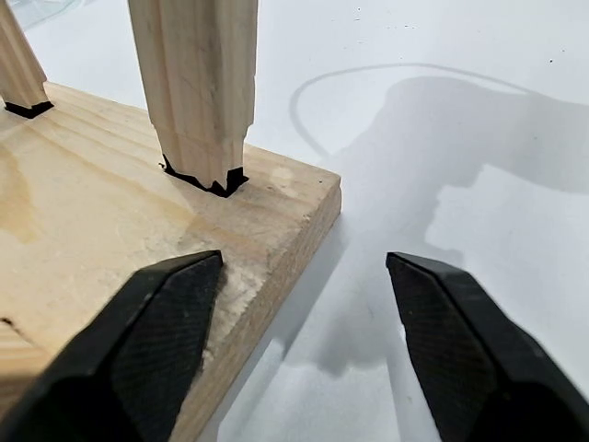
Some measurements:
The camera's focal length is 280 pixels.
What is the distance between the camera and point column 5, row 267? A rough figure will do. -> 0.10 m
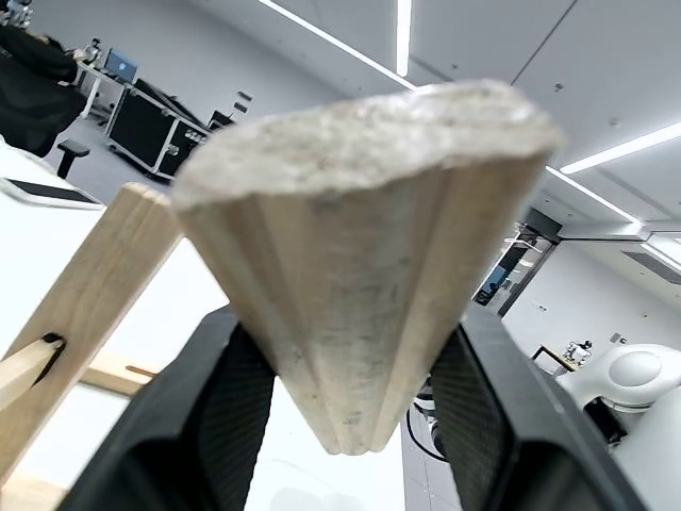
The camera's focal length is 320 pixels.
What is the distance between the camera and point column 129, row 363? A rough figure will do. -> 0.35 m
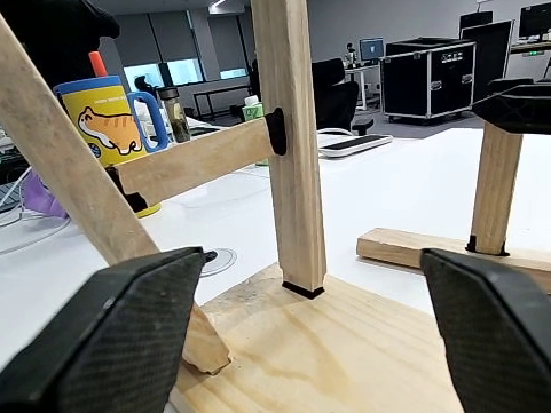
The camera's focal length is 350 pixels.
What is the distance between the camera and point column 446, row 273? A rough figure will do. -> 0.08 m
